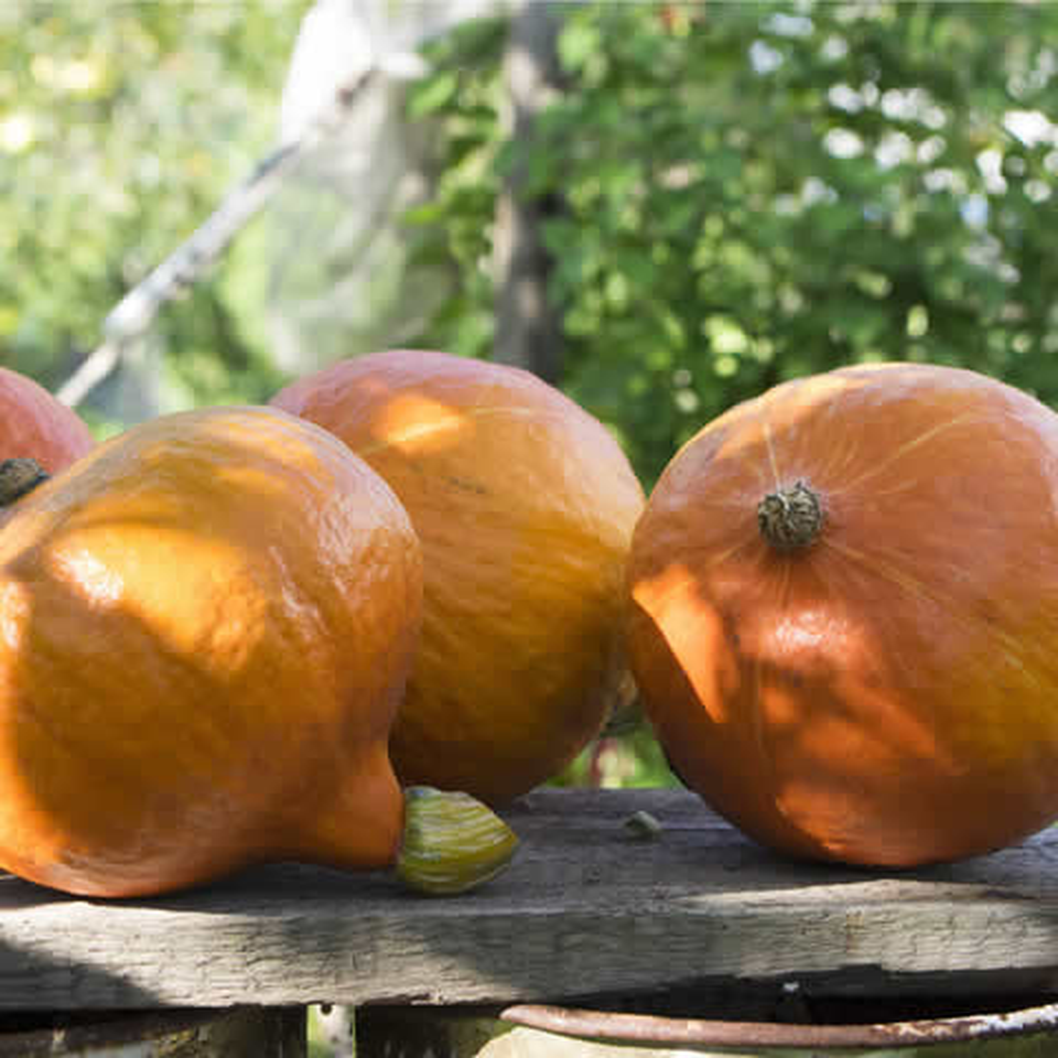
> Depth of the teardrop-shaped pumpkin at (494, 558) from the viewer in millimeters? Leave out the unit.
928
